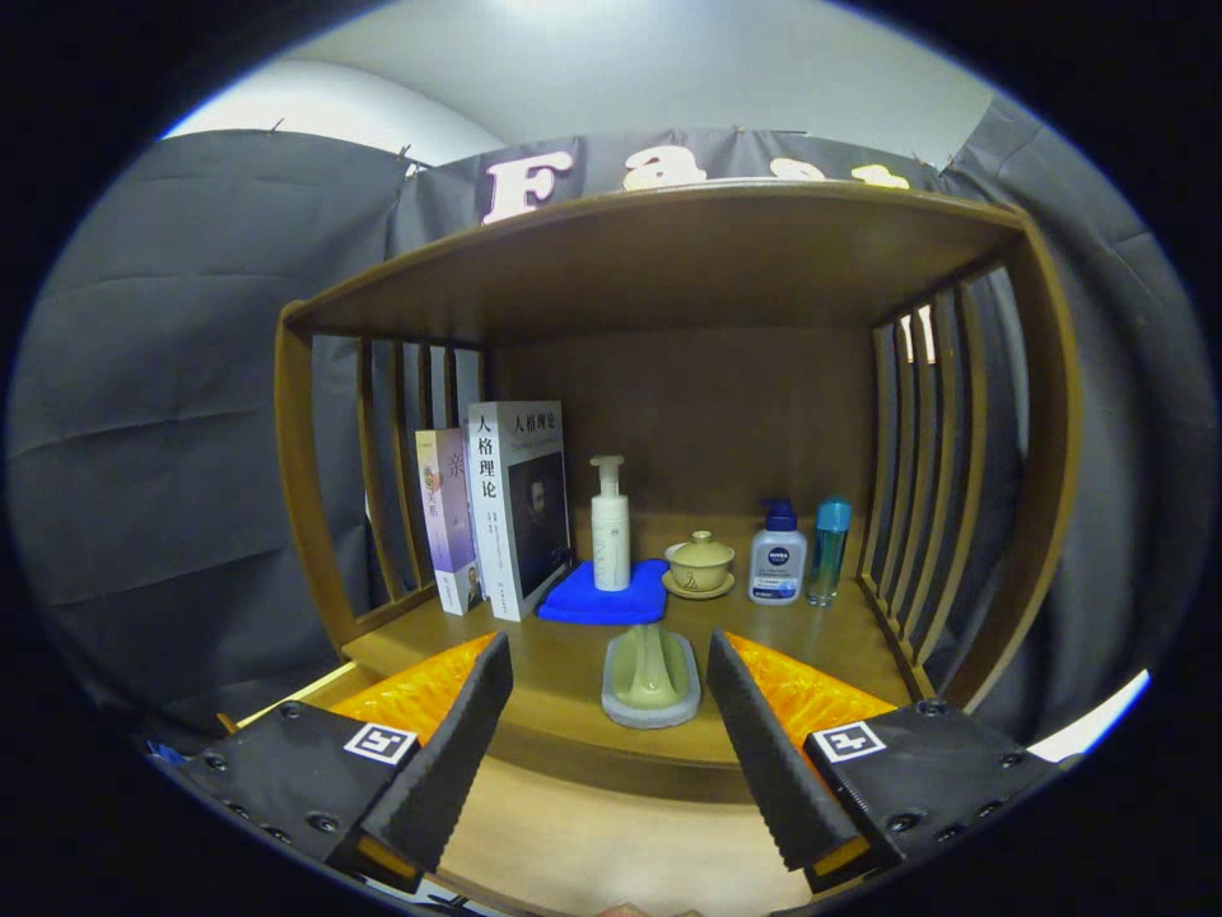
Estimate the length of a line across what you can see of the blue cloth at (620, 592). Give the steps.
Real size ≈ 13.3 cm
Edge pixels: (548, 596), (665, 591)
Size in the image = √((665 − 548)² + (596 − 591)²) = 117 px
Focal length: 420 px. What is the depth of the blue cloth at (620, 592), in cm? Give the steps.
Distance from the camera = focal length × real size ÷ size in the image = 420 × 13.3 ÷ 117 = 47.7 cm
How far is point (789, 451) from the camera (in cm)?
49.0
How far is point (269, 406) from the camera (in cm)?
70.7
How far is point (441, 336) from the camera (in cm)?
46.3
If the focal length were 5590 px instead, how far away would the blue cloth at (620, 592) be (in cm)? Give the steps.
Distance from the camera = focal length × real size ÷ size in the image = 5590 × 13.3 ÷ 117 = 635.4 cm
